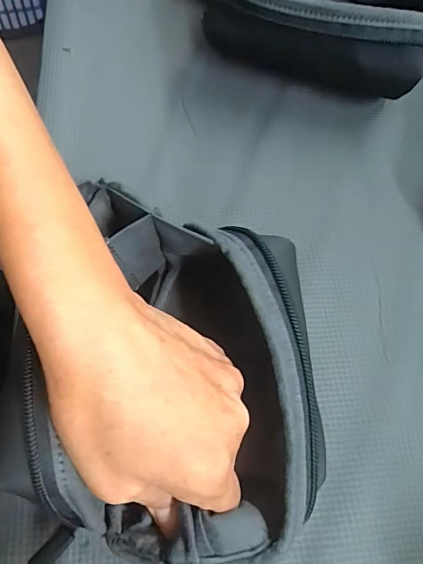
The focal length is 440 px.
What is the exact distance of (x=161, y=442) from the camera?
15.2 centimetres

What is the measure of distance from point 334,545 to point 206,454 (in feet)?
0.42

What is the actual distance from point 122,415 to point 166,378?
0.068 feet

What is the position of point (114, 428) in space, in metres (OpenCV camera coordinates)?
(-0.034, 0.051, 0.151)

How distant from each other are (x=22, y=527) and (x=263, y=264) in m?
0.19

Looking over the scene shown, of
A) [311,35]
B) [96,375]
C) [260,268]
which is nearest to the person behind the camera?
[96,375]

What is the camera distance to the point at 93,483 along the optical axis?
157 millimetres

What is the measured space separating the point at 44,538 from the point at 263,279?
0.18 m

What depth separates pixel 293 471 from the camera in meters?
0.17

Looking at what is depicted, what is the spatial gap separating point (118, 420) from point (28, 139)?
11.4 centimetres

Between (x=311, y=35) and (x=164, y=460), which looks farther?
(x=311, y=35)

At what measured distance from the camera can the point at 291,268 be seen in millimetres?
209

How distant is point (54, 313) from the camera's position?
5.91 inches

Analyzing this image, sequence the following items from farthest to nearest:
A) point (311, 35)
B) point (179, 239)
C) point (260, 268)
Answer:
point (311, 35) > point (179, 239) > point (260, 268)

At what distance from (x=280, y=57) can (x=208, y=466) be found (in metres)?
0.31

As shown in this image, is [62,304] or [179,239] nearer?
[62,304]

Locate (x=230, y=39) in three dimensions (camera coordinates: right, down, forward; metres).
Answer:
(0.014, -0.192, 0.344)

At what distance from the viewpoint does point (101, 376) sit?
15.1cm

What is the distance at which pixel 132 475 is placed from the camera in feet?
0.50

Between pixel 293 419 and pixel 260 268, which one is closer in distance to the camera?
pixel 293 419

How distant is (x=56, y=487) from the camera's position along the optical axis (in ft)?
0.55

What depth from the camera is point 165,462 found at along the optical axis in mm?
152

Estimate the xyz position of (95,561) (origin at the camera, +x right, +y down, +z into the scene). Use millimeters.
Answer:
(-60, 144, 222)
